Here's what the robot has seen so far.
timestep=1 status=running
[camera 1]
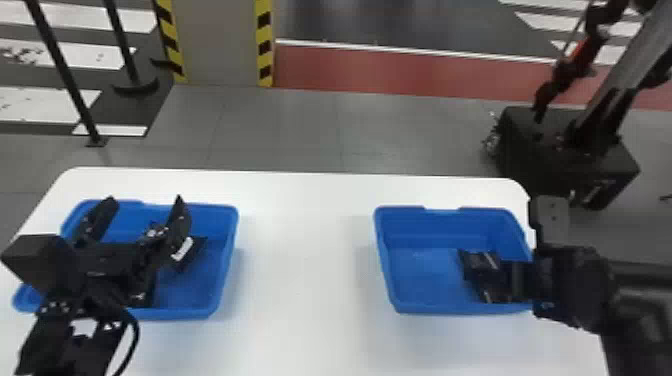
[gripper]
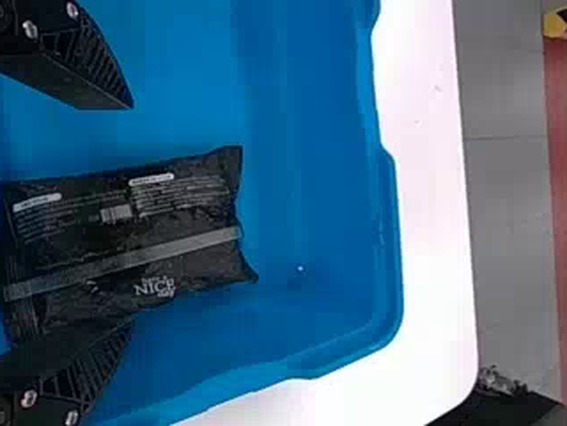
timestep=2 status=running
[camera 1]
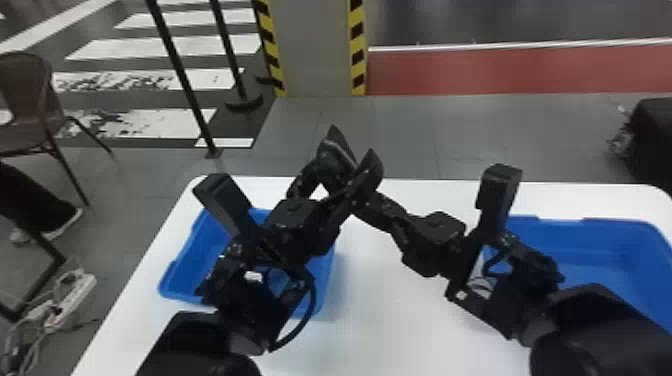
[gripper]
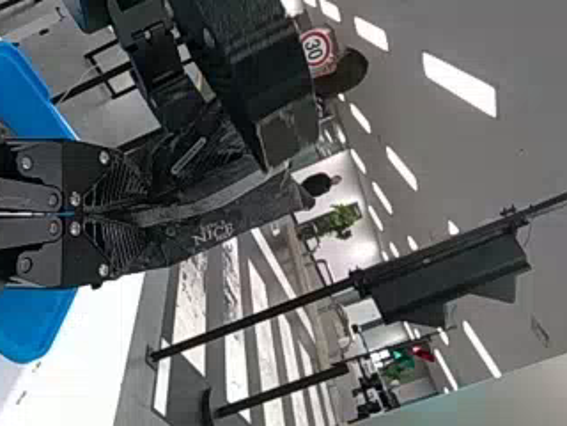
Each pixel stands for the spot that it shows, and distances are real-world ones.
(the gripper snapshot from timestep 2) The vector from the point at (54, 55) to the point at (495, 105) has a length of 3.314 m.
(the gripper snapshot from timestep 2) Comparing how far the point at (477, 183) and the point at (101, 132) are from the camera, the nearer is the point at (101, 132).
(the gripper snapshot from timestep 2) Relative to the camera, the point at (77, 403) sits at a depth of 0.434 m.
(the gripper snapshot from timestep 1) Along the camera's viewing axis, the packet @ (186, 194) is 0.215 m out.
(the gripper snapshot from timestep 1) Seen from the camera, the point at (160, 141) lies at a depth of 0.241 m.
